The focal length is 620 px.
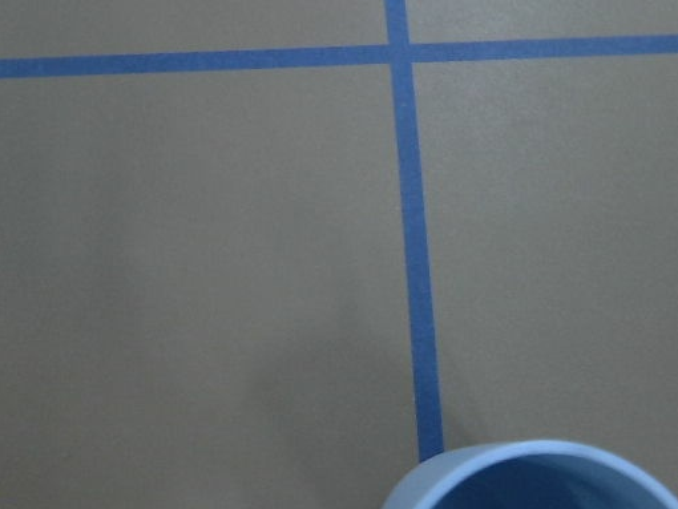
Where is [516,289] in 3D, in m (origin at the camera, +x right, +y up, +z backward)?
(0.076, -0.015, -0.265)

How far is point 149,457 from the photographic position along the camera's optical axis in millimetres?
245

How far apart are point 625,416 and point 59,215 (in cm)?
25.4

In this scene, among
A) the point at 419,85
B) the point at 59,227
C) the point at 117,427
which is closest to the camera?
the point at 117,427

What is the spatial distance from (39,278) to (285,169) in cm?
11.5

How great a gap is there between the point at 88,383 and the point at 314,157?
5.33 inches

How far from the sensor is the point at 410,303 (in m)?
0.262

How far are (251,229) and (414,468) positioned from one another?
0.394 ft

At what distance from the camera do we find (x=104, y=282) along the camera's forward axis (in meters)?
0.262

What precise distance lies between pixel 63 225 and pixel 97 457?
0.100 m

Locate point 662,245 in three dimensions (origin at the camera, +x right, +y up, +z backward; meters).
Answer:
(0.142, 0.004, -0.271)

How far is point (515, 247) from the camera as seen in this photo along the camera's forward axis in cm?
27.0

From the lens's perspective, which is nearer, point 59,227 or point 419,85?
point 59,227

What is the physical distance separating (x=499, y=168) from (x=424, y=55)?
65 millimetres

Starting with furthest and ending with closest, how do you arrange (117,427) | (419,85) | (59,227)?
(419,85) > (59,227) > (117,427)

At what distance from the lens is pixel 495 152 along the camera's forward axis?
281mm

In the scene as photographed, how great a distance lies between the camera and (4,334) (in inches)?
10.09

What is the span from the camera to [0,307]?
259 mm

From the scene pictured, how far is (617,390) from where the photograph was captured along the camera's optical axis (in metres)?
0.255

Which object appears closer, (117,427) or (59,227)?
(117,427)

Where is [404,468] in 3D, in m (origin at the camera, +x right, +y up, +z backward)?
(0.026, -0.085, -0.245)

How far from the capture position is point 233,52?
0.291 meters
